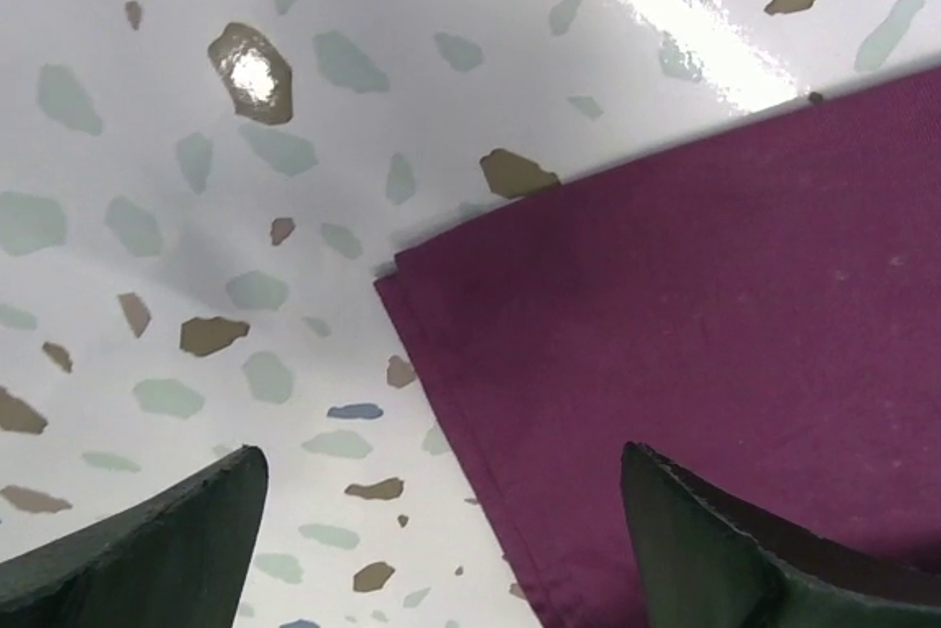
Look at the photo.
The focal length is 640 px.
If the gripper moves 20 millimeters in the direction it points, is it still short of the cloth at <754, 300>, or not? yes
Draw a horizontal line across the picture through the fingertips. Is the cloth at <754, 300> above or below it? above
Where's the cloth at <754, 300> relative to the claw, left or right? right
